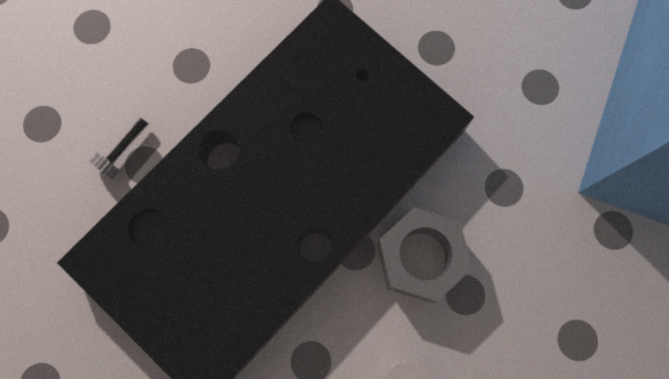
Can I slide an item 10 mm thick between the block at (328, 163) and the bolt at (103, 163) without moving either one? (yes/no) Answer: yes
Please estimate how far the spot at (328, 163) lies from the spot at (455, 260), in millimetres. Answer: approximately 73 mm
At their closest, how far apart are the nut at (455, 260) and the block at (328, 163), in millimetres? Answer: approximately 6 mm
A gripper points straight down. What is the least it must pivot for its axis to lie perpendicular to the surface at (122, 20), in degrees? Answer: approximately 0 deg
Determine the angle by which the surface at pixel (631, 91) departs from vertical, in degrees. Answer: approximately 0 deg
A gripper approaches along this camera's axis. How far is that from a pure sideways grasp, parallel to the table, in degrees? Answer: approximately 78 deg
